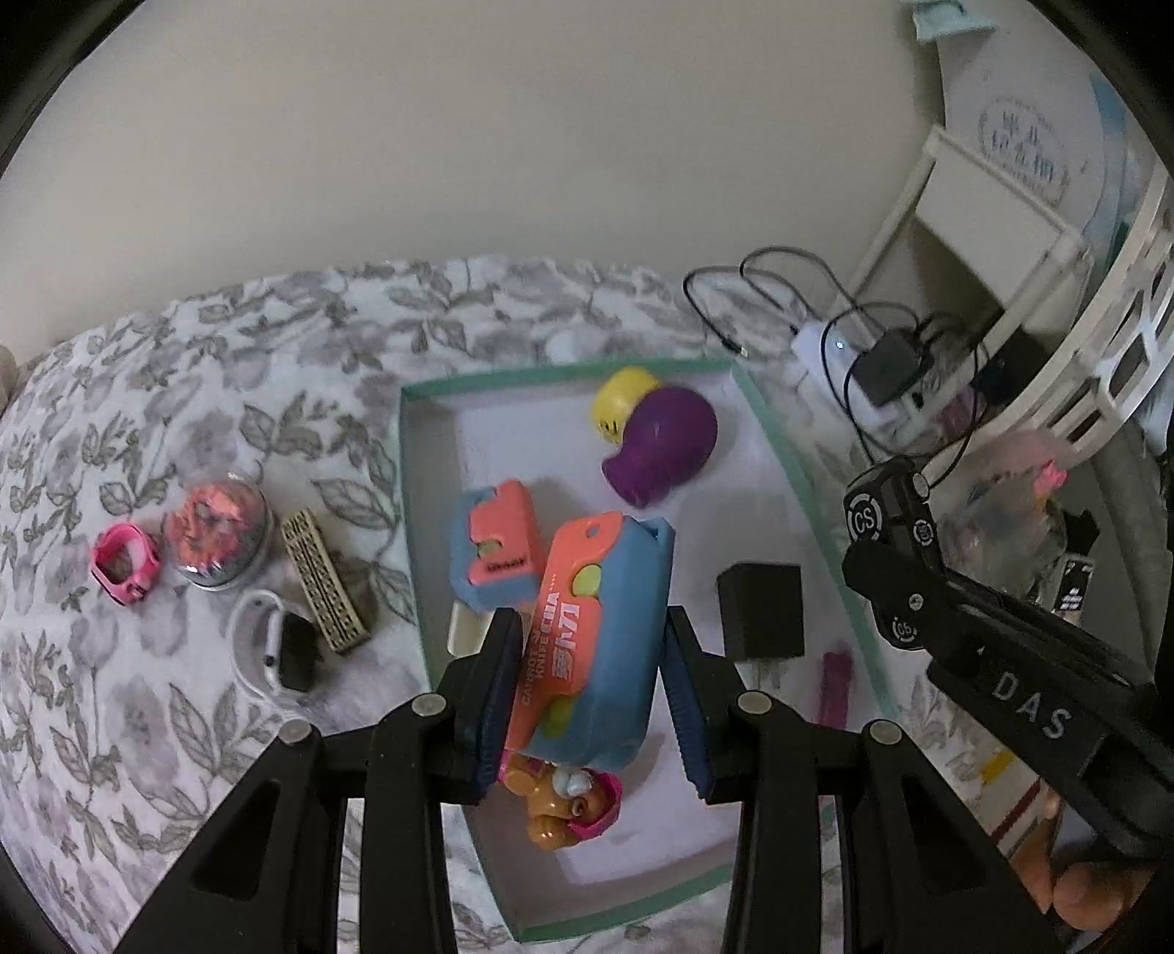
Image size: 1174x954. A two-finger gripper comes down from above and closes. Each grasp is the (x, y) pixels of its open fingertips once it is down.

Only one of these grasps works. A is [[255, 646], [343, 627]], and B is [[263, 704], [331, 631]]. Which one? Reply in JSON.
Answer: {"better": "A", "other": "slips"}

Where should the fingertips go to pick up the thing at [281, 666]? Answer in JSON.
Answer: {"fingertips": [[253, 649], [343, 688]]}

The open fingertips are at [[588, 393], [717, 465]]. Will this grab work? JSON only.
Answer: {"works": true}

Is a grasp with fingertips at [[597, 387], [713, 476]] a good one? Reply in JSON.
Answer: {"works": true}

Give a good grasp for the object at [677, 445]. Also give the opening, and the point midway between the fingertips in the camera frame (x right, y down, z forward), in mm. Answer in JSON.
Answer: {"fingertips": [[596, 386], [701, 492]], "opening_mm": 89, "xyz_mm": [34, -39, 252]}

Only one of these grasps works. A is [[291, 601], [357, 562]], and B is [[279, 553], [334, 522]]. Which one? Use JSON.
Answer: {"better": "B", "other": "blocked"}

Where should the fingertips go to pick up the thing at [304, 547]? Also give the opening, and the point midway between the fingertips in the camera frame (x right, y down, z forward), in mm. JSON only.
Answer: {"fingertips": [[312, 507], [362, 657]], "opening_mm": 90, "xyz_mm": [-129, 37, 204]}

